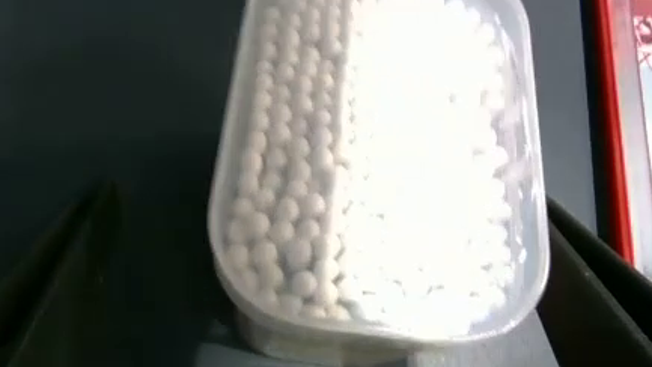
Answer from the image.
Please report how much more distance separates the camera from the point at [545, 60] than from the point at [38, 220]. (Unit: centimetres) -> 4.4 cm.
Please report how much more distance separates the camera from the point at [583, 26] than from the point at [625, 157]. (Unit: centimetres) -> 3.1 cm.
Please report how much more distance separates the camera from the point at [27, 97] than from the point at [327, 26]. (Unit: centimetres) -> 8.0 cm.
